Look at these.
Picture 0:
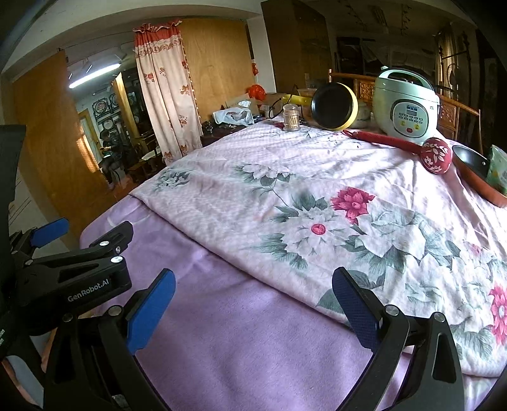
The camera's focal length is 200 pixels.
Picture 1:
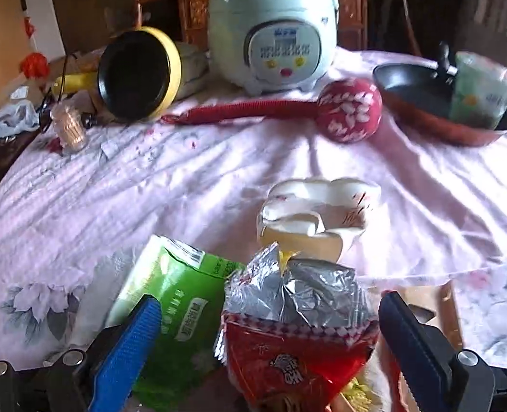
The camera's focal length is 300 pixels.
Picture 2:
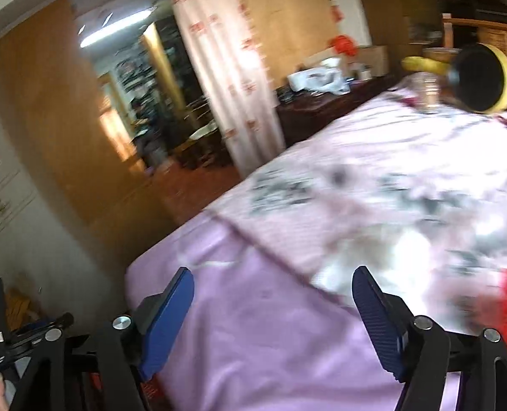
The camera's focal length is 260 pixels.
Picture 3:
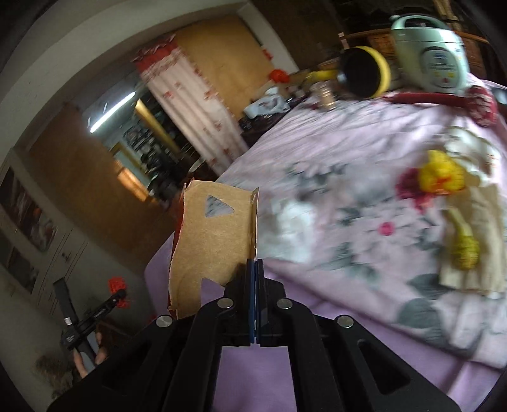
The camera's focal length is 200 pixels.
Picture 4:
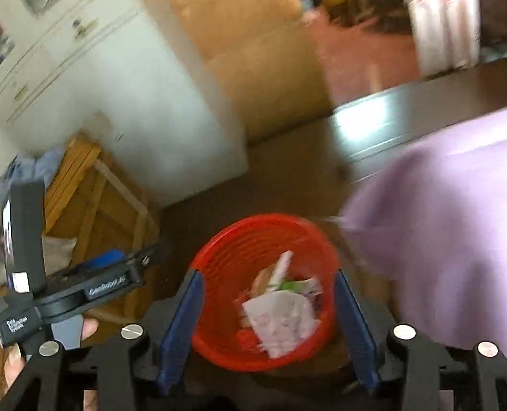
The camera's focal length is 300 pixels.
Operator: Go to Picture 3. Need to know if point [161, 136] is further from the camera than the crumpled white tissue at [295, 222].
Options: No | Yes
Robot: Yes
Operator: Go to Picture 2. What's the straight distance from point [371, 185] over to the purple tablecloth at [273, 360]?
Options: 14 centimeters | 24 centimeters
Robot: 24 centimeters
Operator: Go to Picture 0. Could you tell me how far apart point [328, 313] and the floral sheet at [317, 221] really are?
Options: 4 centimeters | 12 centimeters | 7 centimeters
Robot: 12 centimeters
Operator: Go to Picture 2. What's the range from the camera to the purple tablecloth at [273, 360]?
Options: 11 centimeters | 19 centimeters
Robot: 19 centimeters
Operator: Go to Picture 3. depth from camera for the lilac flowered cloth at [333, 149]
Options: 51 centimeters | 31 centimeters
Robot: 31 centimeters
